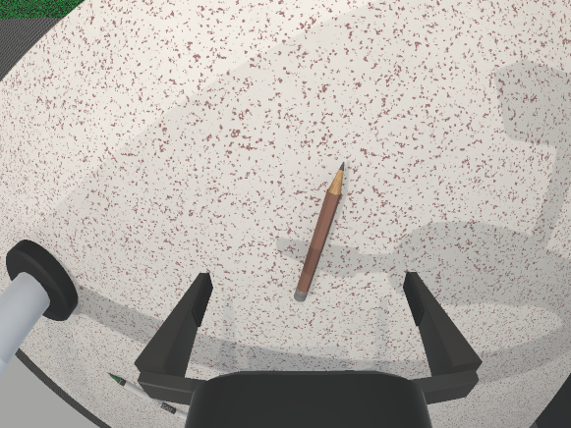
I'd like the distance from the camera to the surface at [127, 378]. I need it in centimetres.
That's 31.3 cm.
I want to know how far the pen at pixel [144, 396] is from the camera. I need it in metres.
Estimated at 0.319 m.
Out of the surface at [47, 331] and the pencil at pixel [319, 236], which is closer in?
the pencil at pixel [319, 236]
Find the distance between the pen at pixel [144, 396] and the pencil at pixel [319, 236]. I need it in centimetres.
roughly 33.9 cm
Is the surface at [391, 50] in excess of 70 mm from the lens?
Yes.
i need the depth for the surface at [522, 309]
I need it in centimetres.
Estimated at 20.7 cm.
